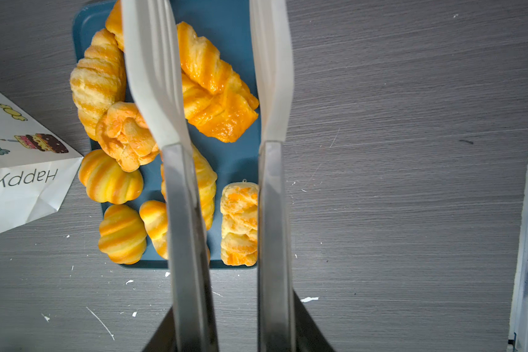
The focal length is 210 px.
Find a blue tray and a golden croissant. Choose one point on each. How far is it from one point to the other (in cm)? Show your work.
Blue tray: pixel (211, 5), depth ~ 28.2 cm
Golden croissant: pixel (240, 193), depth ~ 26.9 cm
Difference in the image plane ~ 24.1 cm
Depth difference = 28.2 - 26.9 = 1.3 cm
Distance = sqrt(difference in the image plane**2 + depth difference**2) = sqrt(24.1**2 + 1.3**2) = 24.1 cm
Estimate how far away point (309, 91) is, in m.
0.29
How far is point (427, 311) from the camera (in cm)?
31.1
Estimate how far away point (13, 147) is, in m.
0.27
